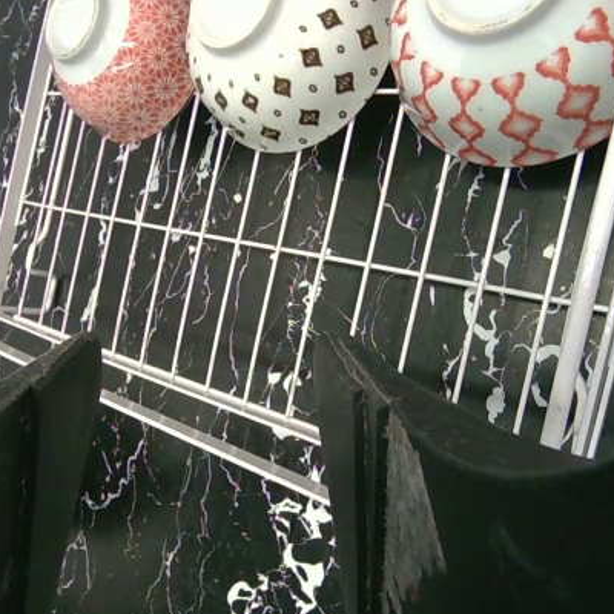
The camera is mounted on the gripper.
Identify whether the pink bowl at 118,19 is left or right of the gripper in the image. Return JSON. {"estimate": "left"}
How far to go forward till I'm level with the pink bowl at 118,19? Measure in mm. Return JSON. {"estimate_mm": 244}
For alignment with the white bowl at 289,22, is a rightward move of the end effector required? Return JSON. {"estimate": true}
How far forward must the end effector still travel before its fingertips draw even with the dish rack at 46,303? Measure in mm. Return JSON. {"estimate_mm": 218}
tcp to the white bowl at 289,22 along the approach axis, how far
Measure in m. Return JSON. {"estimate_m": 0.176}
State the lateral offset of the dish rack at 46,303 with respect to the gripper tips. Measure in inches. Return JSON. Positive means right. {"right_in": -5.8}
